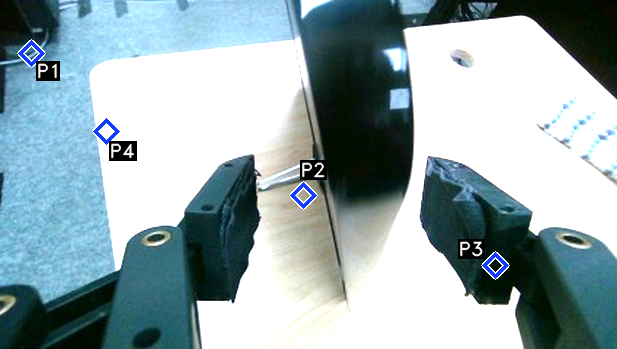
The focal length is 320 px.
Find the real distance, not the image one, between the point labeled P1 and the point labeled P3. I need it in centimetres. roughly 156.1cm
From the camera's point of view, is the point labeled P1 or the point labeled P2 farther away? the point labeled P1
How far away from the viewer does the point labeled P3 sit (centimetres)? roughly 7.3cm
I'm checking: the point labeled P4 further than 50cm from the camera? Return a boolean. false
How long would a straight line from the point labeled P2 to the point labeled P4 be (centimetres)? roughly 22.4cm
